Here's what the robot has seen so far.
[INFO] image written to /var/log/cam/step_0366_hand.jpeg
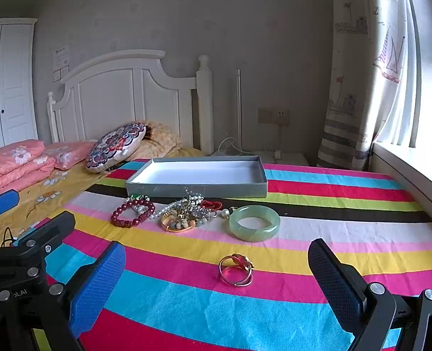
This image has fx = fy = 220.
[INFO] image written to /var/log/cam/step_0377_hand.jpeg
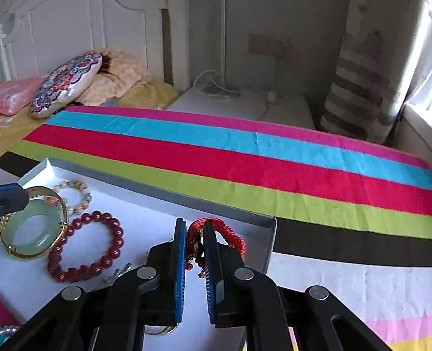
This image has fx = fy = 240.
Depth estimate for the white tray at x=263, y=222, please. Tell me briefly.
Its depth is about 20.4 cm.

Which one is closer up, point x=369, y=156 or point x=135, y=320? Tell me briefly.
Point x=135, y=320.

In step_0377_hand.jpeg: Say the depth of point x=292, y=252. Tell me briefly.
I'd say 20.9 cm.

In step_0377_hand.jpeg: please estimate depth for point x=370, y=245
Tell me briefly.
Point x=370, y=245 sits about 21.0 cm away.

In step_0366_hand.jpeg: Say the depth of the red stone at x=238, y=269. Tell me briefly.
It's 24.9 cm away.

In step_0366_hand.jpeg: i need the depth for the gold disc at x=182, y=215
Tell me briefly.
Roughly 35.0 cm.

